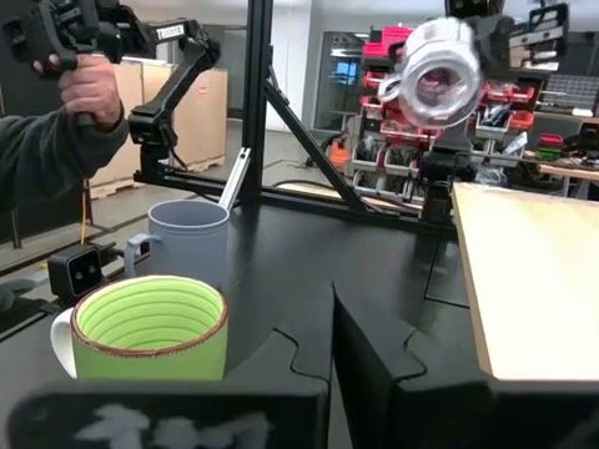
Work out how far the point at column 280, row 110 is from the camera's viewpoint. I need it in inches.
31.2

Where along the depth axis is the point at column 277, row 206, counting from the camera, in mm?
879

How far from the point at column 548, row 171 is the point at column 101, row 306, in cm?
200.2

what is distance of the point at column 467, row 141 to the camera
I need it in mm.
686

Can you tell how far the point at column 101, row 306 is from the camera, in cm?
25.3

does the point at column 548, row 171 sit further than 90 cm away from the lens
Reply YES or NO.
YES

